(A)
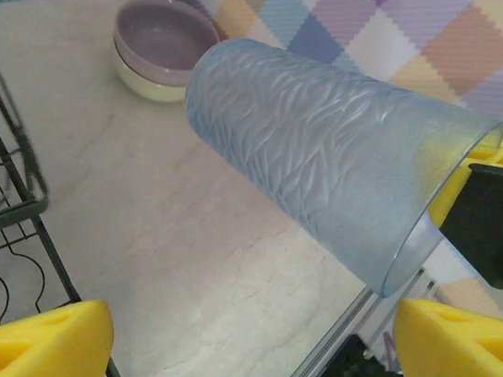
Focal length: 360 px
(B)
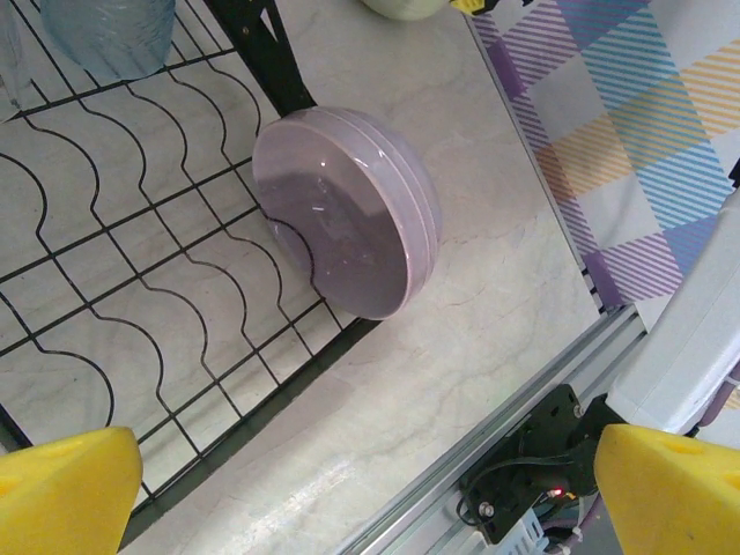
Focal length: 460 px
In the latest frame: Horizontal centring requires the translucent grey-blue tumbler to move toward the right.
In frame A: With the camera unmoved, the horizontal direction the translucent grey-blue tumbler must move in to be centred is left.
